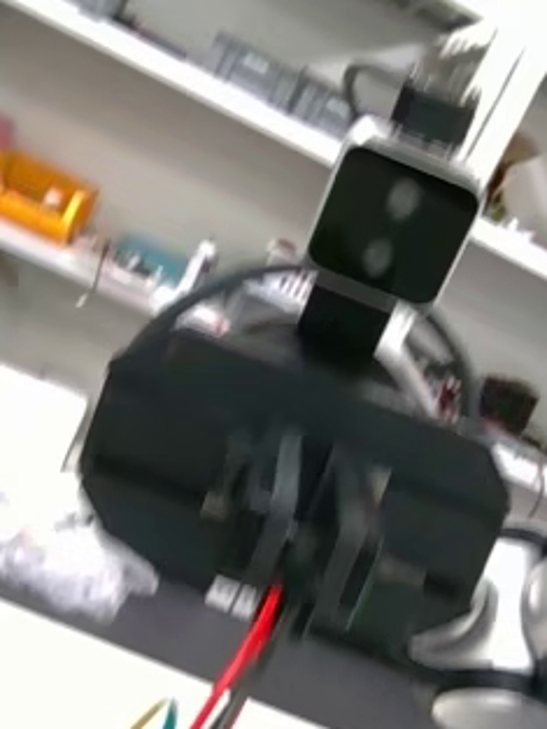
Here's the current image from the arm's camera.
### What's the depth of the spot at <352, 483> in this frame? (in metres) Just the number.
0.224

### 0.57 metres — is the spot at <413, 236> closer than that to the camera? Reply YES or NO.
YES

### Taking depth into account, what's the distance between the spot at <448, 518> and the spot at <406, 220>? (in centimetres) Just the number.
8.3

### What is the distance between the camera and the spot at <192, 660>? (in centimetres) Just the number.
242.7

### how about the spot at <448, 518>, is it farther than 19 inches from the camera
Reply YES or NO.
NO

